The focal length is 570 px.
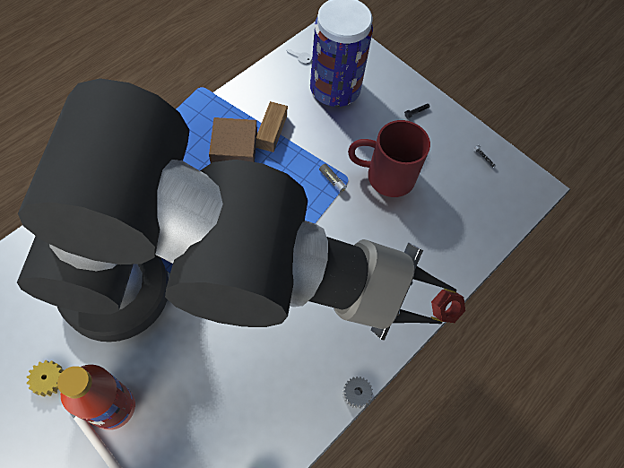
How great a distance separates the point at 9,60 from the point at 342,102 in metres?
1.70

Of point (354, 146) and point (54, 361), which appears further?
point (354, 146)

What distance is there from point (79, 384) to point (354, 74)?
1.893ft

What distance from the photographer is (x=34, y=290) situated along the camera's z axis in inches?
24.42

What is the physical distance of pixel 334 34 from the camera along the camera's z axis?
0.80m

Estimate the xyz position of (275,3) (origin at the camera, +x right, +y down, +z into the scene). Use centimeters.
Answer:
(-14.5, -92.4, 229.3)

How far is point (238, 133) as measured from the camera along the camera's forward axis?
86.2 cm

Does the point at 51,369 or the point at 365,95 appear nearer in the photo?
the point at 51,369

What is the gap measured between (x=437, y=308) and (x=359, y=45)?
0.40 meters

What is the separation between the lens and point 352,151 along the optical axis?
835mm

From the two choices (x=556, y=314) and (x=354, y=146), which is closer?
(x=354, y=146)

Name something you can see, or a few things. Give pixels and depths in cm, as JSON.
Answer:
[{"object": "mug", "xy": [399, 148], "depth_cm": 87.4}, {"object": "battery", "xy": [333, 177], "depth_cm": 85.8}, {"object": "jar", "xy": [340, 51], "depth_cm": 81.9}]

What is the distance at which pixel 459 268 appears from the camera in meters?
0.82

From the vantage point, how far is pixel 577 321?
1.77m

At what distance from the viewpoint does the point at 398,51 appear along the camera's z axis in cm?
221.7

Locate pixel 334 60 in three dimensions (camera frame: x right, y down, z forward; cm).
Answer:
(3.3, -25.3, 83.7)

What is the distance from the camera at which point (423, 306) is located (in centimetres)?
79.2

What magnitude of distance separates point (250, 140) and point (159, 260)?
23.0 cm
